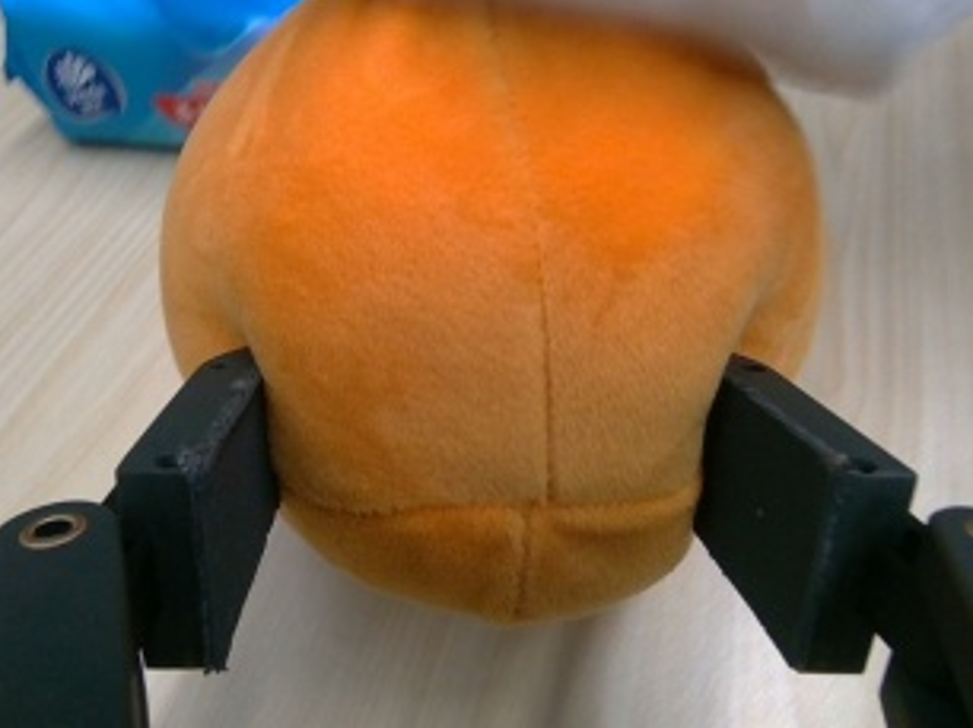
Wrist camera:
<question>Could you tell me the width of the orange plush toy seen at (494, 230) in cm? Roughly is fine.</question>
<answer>I'd estimate 7cm.</answer>
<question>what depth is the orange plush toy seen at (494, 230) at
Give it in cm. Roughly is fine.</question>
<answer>About 8cm from the camera.</answer>
